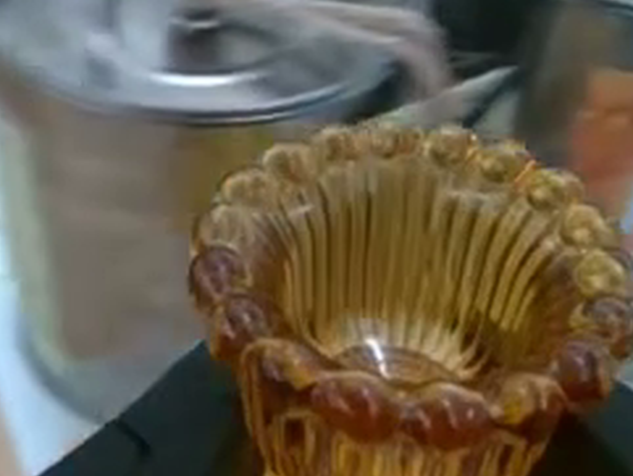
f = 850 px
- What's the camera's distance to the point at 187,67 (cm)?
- 12.1 cm.
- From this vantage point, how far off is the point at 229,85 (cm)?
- 11.9 cm from the camera.
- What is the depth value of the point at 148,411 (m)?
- Estimated at 0.078 m.
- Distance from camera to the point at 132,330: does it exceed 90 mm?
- yes
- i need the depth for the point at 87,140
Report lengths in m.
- The depth is 0.121 m.
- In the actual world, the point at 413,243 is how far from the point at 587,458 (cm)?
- They're about 3.4 cm apart.
